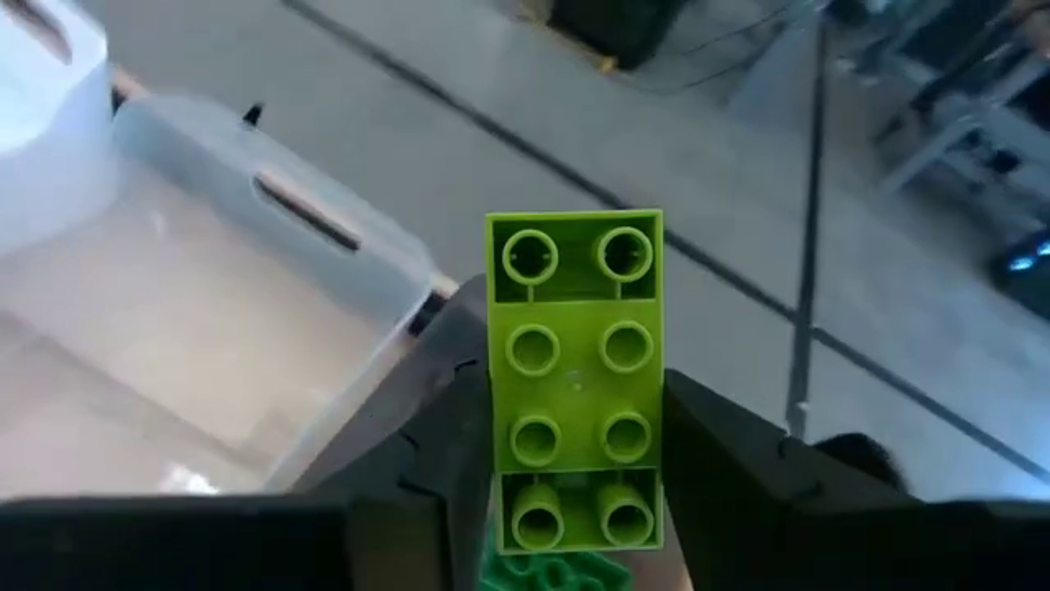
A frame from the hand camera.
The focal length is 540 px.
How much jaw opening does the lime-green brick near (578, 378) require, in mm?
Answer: 31 millimeters
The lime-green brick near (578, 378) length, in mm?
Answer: 62 millimeters
